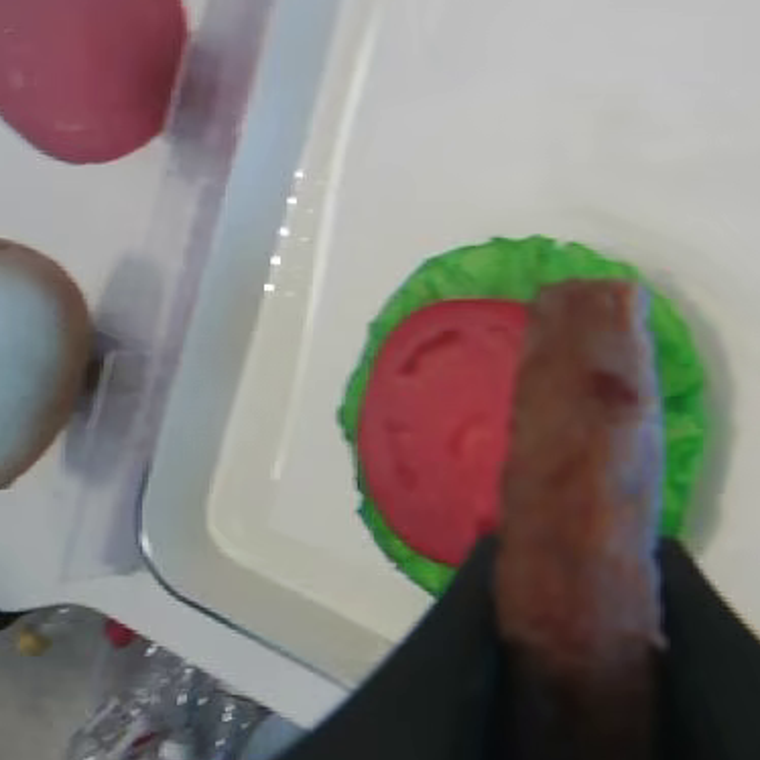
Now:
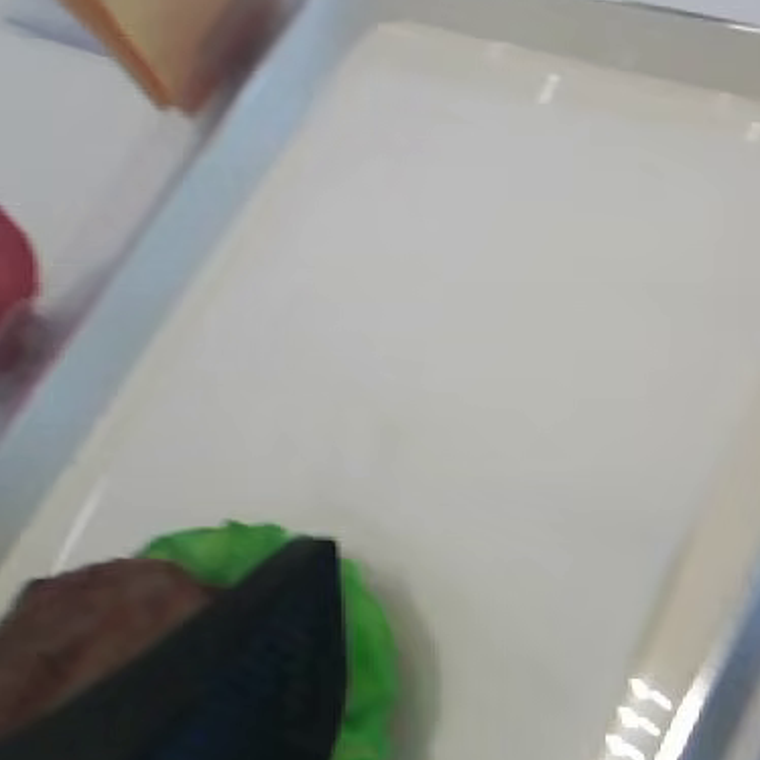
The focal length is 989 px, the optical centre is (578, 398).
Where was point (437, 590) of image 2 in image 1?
[709, 276]
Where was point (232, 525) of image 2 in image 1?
[497, 240]
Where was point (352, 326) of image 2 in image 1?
[554, 6]
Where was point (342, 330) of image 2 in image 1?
[544, 13]
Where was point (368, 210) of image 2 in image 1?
out of view
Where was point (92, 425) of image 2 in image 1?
[298, 156]
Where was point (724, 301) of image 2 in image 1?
out of view
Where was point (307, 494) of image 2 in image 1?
[550, 199]
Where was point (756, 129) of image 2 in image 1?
out of view
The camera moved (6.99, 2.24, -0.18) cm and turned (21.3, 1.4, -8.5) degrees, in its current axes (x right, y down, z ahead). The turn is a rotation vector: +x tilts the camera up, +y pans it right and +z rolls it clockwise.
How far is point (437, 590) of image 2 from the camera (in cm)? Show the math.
Match in image 1: (709, 276)
Lens distortion: small
With the camera's turn undone = (709, 276) rotated by (-21.3, -1.4, 8.5) degrees = (677, 668)
Parallax in x = 677 − 437 = 240 px
Pixels from centre = 677 − 578 = 99 px
Depth = (focal length × move right − pixels from centre × move ahead) / parallax = (989 × 6.99 − 99 × (-0.18)) / 240 = (6913.11 − (-17.82)) / 240 = 6930.93 / 240 = 28.9 cm
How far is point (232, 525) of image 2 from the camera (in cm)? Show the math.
Match in image 1: (497, 240)
Lens distortion: small
With the camera's turn undone = (497, 240) rotated by (-21.3, -1.4, 8.5) degrees = (468, 599)
Parallax in x = 468 − 232 = 236 px
Pixels from centre = 468 − 578 = -110 px
Depth = (focal length × move right − pixels from centre × move ahead) / parallax = (989 × 6.99 − (-110) × (-0.18)) / 236 = (6913.11 − 19.8) / 236 = 6893.31 / 236 = 29.2 cm
